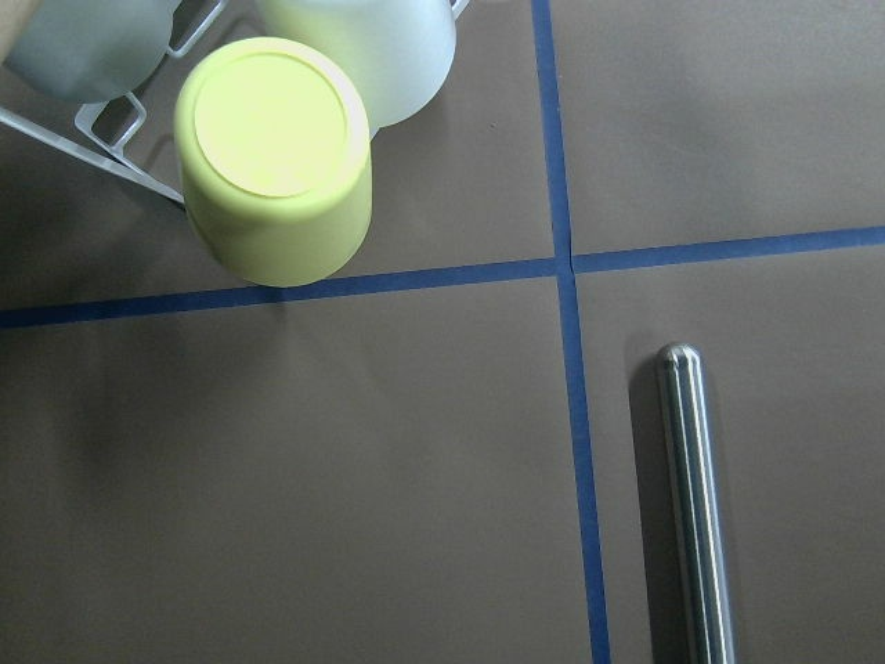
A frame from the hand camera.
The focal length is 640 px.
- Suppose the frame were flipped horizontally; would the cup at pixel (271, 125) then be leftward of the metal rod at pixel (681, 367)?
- no
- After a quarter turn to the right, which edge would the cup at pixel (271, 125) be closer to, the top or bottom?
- top
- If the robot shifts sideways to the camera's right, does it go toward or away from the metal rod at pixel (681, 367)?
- toward
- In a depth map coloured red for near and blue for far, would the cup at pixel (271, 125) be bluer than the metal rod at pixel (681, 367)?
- no
